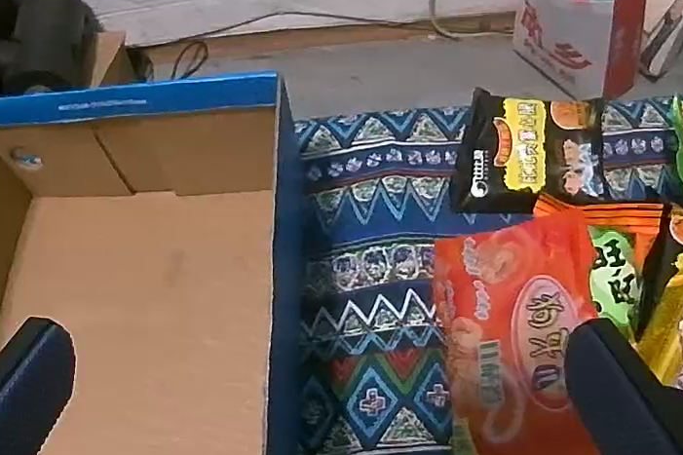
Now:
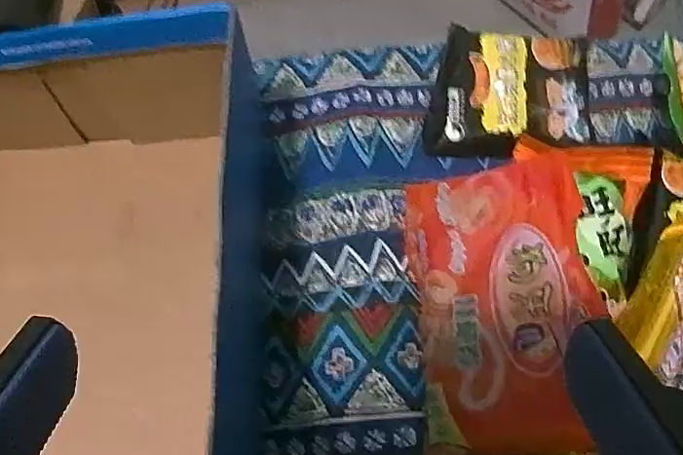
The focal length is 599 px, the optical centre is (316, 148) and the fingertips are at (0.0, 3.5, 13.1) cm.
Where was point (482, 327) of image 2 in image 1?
[504, 368]
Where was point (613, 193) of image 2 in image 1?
[624, 245]
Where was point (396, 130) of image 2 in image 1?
[425, 187]
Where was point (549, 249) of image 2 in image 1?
[565, 298]
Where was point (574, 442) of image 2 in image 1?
out of view
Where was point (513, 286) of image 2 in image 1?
[533, 331]
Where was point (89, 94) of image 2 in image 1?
[139, 149]
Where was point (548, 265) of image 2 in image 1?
[564, 312]
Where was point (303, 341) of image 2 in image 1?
[339, 382]
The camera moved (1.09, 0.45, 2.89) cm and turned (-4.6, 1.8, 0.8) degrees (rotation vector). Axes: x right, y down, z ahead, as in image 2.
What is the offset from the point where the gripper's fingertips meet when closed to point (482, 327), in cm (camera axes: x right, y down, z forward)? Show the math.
In image 1: (504, 368)
Lens distortion: too large to triangulate
Depth: about 26.0 cm
Right of the camera: about 7.7 cm
Down from the camera: about 8.3 cm
From the fingertips = (right, down, depth) - fingertips = (7.7, 8.3, 26.0) - (0.0, 3.5, 13.1) = (7.7, 4.8, 12.9) cm
Would closing now pinch that exact spot? no
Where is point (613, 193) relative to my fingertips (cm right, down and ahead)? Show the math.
In image 1: (624, 245)
Lens distortion: too large to triangulate
Depth: about 29.1 cm
Right of the camera: about 15.9 cm
Down from the camera: about 2.4 cm
From the fingertips = (right, down, depth) - fingertips = (15.9, 2.4, 29.1) - (0.0, 3.5, 13.1) = (15.9, -1.1, 16.0) cm
Would closing now pinch that exact spot? no
